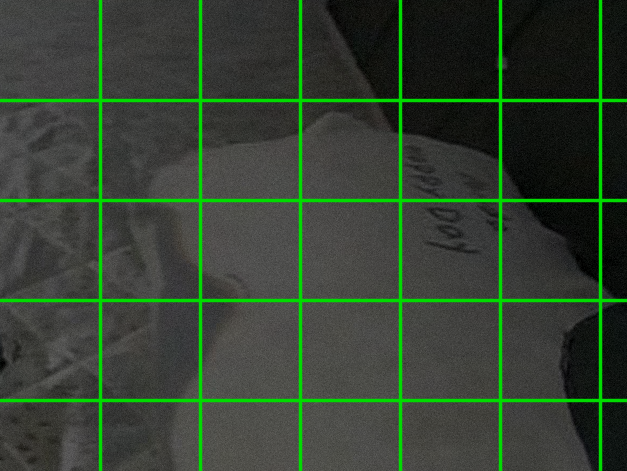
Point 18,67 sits 42in from the camera.
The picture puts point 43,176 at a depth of 34in.
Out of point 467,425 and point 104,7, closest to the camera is point 467,425.
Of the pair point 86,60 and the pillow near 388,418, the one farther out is point 86,60.
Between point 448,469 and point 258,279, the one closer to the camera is point 448,469.
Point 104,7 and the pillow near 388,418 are 40in apart.
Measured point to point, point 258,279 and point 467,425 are 7in apart.
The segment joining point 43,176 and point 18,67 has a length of 10in.
